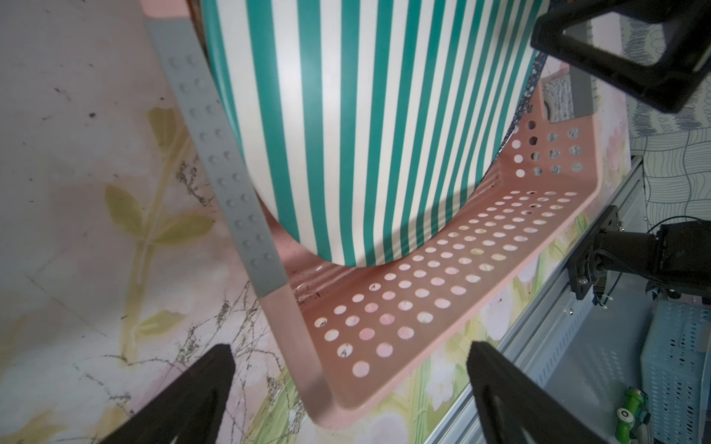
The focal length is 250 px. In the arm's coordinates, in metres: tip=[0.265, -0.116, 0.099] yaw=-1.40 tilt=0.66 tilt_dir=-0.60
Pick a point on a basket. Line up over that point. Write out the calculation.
Basket: at (359, 324)
Spot straight below the gripper: (292, 294)
Gap right in the image ≈ 0.027 m
Gap up in the image ≈ -0.008 m
Image right, in the arm's axes = (cos(yaw), sin(yaw)) = (cos(-1.40), sin(-1.40)) = (0.170, -0.985)
Image up, in the arm's axes = (-sin(yaw), cos(yaw)) = (0.985, 0.170)
Move = gap right × image right + gap up × image up = 0.027 × (0.170, -0.985) + (-0.008) × (0.985, 0.170) = (-0.003, -0.028) m
Target = tip + move = (0.265, -0.116) + (-0.003, -0.028) = (0.262, -0.144) m
Length of the move = √((-0.003)² + (-0.028)²) = 0.028 m
Already lined up (within 0.02 m)? 0.028 ≥ 0.02, so no
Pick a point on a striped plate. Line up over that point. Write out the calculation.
Striped plate: at (371, 93)
Spot straight below the gripper: (292, 294)
Gap right in the image ≈ 0.026 m
Gap up in the image ≈ 0.109 m
Image right, in the arm's axes = (cos(yaw), sin(yaw)) = (cos(-1.40), sin(-1.40)) = (0.170, -0.985)
Image up, in the arm's axes = (-sin(yaw), cos(yaw)) = (0.985, 0.170)
Move = gap right × image right + gap up × image up = 0.026 × (0.170, -0.985) + 0.109 × (0.985, 0.170) = (0.112, -0.007) m
Target = tip + move = (0.265, -0.116) + (0.112, -0.007) = (0.377, -0.123) m
Length of the move = √(0.112² + (-0.007)²) = 0.112 m
Already lined up (within 0.02 m)? 0.112 ≥ 0.02, so no
